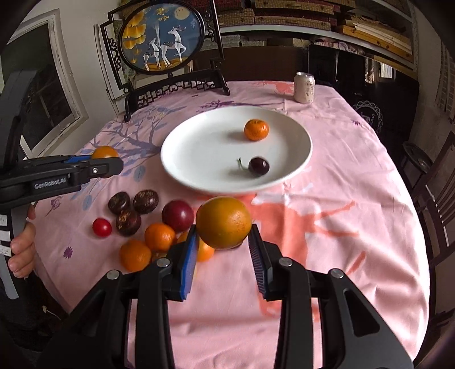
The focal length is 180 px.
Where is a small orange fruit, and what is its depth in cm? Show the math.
Pixel: (256, 128)
Endpoints: (243, 130), (269, 130)
Size in the image = 269 - 243 = 26 px
Actual size ≈ 4.5 cm
Depth = focal length * actual size / size in the image = 180 * 4.5 / 26 = 31.2 cm
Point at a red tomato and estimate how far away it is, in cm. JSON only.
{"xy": [101, 227], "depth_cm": 20.0}
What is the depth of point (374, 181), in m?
0.209
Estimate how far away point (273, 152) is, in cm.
28.6
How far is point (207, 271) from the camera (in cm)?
17.3
